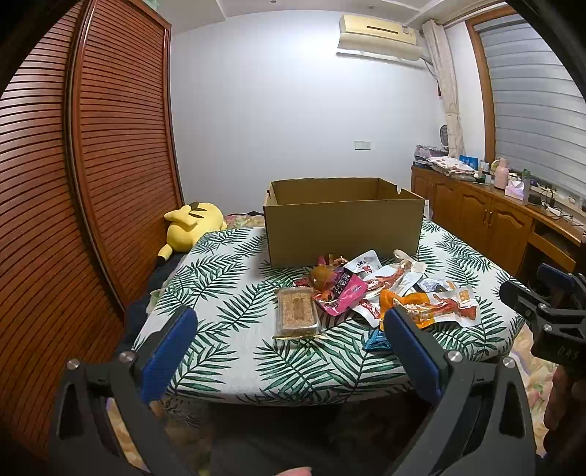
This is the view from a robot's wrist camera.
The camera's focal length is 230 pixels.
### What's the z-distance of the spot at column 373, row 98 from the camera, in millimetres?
The depth is 1825 mm.

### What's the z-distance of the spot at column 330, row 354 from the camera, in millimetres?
The depth is 238 mm.

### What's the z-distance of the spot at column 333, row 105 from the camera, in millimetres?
The depth is 1865 mm.

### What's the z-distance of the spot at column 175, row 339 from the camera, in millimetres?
The depth is 83 mm.

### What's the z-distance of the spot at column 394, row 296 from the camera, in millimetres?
The depth is 291 mm.

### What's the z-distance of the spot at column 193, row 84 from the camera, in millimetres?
The depth is 1668 mm.

